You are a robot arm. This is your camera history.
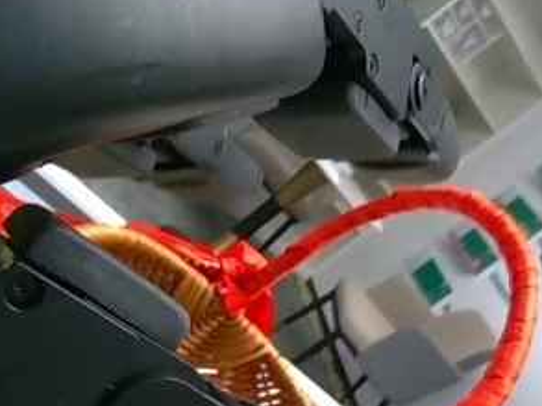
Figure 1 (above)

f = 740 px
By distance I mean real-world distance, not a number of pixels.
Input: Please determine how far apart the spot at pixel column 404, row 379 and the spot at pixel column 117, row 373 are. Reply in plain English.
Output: Estimated: 2.855 m.
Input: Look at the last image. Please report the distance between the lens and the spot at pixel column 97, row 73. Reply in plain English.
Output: That's 0.070 m.
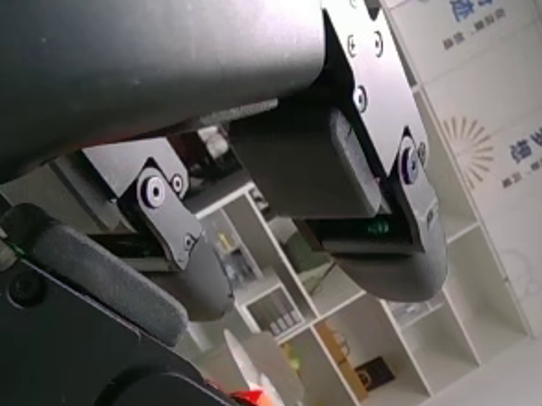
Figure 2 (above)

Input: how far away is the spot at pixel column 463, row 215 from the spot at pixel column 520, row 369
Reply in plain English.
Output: Around 0.897 m.
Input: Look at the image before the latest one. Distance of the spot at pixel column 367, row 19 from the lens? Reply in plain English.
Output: About 0.127 m.
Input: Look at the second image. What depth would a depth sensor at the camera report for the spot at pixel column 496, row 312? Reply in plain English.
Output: 4.180 m.
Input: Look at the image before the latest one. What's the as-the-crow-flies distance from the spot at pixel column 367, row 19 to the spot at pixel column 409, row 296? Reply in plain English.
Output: That's roughly 3.298 m.
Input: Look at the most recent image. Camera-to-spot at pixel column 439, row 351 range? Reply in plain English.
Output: That's 4.151 m.
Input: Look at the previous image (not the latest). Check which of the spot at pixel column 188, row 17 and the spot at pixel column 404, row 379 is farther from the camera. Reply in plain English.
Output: the spot at pixel column 404, row 379
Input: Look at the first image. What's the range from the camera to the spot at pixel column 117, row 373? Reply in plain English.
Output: It's 0.096 m away.
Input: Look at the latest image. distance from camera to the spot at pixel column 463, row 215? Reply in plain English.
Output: Approximately 3.985 m.
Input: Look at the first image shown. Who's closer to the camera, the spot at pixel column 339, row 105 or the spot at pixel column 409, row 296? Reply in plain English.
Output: The spot at pixel column 339, row 105 is closest.
